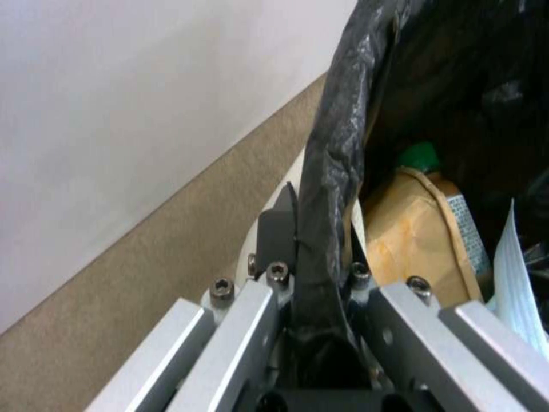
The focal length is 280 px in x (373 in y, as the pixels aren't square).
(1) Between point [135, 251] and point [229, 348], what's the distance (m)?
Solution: Around 0.452 metres, point to point.
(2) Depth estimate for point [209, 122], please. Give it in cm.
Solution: Its depth is about 45.9 centimetres.
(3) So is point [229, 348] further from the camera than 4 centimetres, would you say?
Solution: Yes
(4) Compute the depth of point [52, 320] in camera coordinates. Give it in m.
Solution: Depth: 0.414 metres.
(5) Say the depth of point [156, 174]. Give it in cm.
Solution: Depth: 44.1 centimetres.
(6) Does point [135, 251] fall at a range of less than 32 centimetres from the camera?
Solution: No
